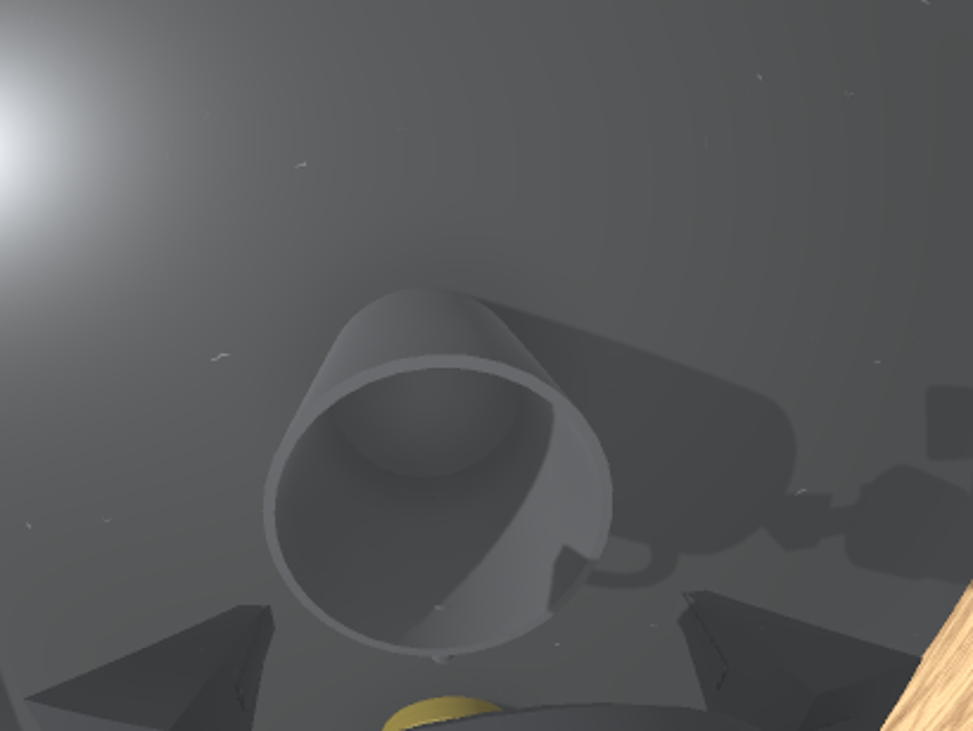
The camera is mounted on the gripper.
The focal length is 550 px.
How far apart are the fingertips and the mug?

approx 150 mm

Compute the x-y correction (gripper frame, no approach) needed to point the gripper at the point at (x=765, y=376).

163 mm right and 8 mm up to line up with the point at (x=765, y=376).

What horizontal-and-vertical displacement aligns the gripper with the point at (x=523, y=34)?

Needs 30 mm right and 155 mm up to point at the point at (x=523, y=34).

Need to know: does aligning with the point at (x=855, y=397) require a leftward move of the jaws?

no

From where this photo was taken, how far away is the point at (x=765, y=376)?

The point at (x=765, y=376) sits about 241 mm away.

